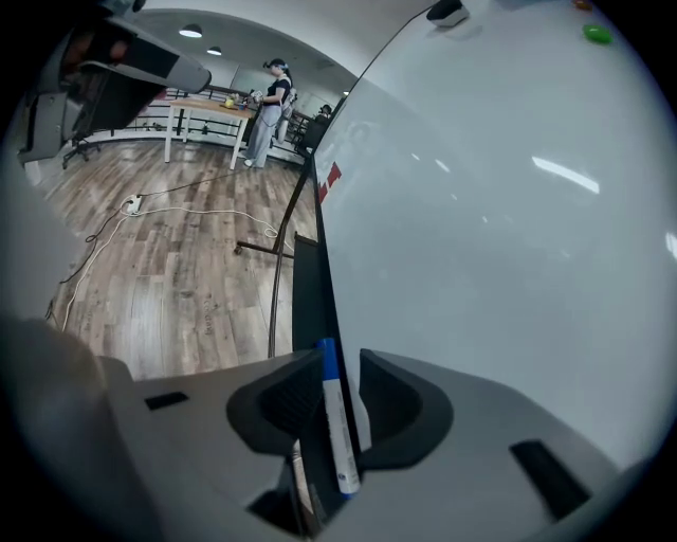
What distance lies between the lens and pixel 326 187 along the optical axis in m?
0.341

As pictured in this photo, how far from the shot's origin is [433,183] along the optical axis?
104 mm

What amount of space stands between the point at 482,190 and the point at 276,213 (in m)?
1.949

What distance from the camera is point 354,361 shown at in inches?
5.42

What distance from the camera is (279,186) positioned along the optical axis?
2.145m

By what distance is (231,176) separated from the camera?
170.1 cm

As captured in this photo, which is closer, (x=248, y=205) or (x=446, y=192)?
(x=446, y=192)

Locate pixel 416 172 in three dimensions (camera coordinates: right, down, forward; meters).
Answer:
(0.065, -0.088, 0.121)

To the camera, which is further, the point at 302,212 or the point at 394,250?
the point at 302,212

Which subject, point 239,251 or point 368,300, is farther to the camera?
point 239,251

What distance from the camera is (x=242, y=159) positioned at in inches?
84.05

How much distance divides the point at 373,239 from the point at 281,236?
89.9 centimetres

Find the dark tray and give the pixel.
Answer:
(310, 296)

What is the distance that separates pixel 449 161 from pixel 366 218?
0.101 meters

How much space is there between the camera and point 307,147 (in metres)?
2.733

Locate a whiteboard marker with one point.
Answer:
(332,408)

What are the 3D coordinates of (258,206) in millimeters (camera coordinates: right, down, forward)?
(-944, -727, 1612)

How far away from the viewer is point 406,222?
0.124m

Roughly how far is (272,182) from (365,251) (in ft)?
8.522
